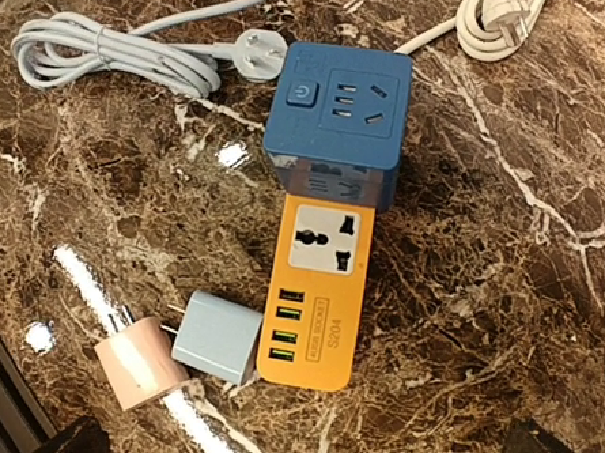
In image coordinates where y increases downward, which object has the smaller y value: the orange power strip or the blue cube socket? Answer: the blue cube socket
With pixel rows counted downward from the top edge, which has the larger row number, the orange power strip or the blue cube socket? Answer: the orange power strip
